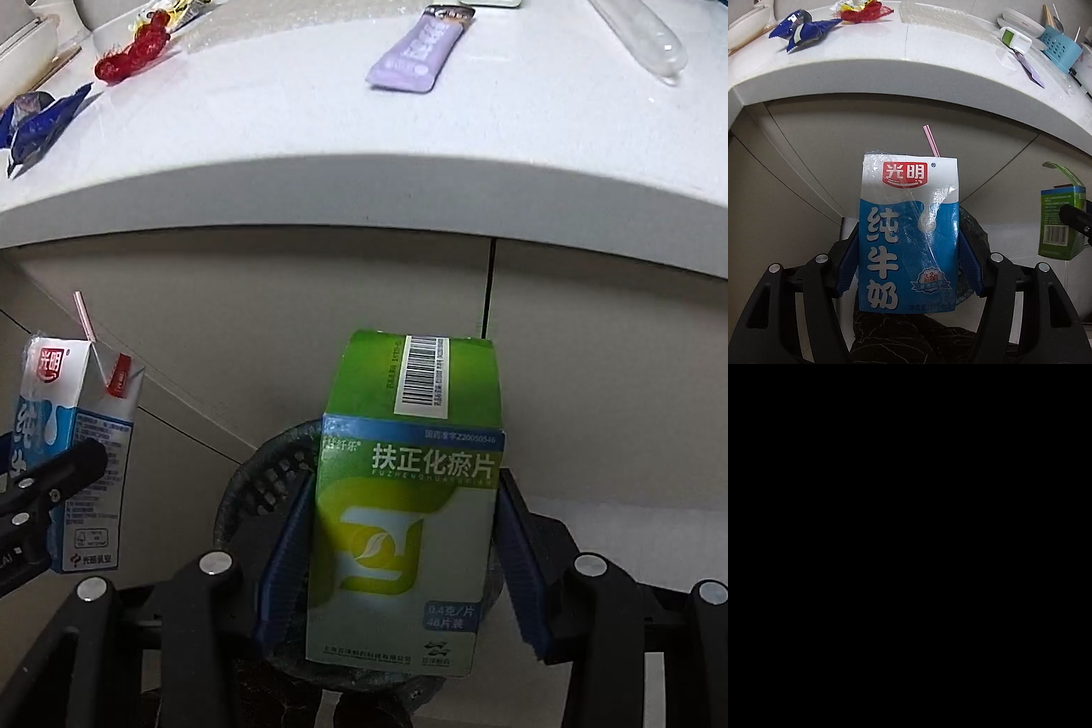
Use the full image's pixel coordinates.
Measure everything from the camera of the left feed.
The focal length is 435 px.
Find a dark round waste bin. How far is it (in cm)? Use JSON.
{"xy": [272, 471], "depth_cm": 44.4}
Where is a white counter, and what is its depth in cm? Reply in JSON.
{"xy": [467, 142], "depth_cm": 12.8}
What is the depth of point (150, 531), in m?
0.543
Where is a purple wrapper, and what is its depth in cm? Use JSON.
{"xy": [417, 50], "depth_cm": 15.1}
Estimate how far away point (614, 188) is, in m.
0.121
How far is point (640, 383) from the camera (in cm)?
27.3
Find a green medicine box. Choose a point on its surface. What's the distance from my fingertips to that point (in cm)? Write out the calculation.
Where the fingertips would meet: pixel (409, 494), depth ≈ 12.9 cm
Green medicine box: pixel (404, 515), depth ≈ 10.6 cm
Forward = object depth - fingertip depth = 10.6 - 12.9 = -2.3 cm
Right of the fingertips ≈ -0.2 cm
Down from the fingertips ≈ -0.1 cm
Total distance = √(forward² + right² + down²) = √((-2.3)² + (-0.2)² + (-0.1)²) = 2.3 cm
